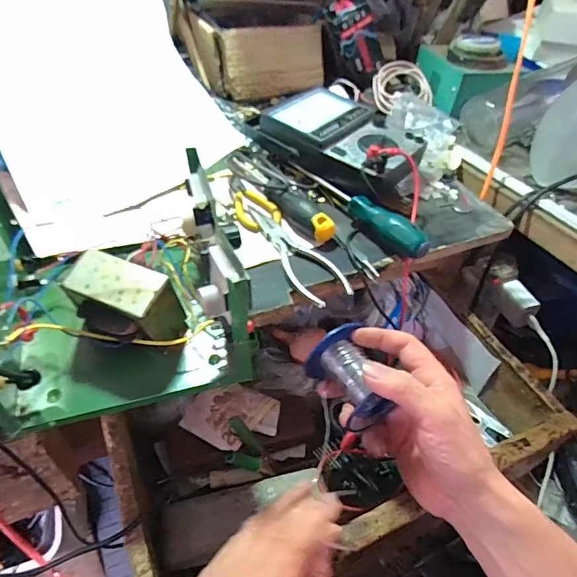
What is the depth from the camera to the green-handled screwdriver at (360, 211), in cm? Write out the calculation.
Edges: (290, 164), (423, 232)
True size across the view ≈ 15.5 cm
Size in pixels = √((423 - 290)² + (232 - 164)²) = 149 px
Focal length ≈ 440 px
Depth = focal length × true size / size in pixels = 440 × 15.5 / 149 = 45.8 cm
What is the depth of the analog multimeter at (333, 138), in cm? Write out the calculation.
Edges: (272, 107), (411, 189)
True size across the view ≈ 18.5 cm
Size in pixels = √((411 - 272)² + (189 - 107)²) = 161 px
Depth = focal length × true size / size in pixels = 440 × 18.5 / 161 = 50.6 cm
